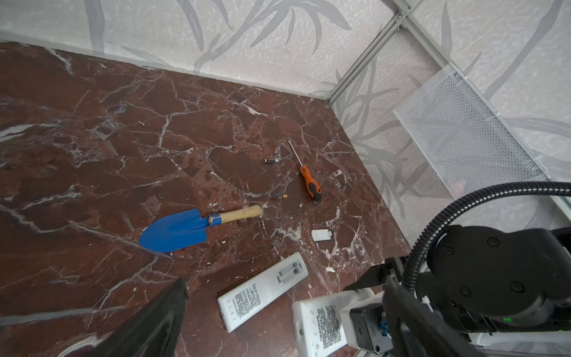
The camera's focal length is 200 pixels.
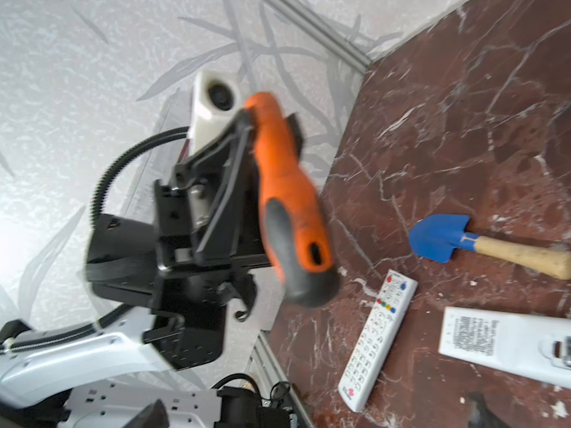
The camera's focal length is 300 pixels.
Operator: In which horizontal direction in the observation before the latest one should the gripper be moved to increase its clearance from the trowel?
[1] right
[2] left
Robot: [1]
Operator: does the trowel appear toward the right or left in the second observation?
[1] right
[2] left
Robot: [1]
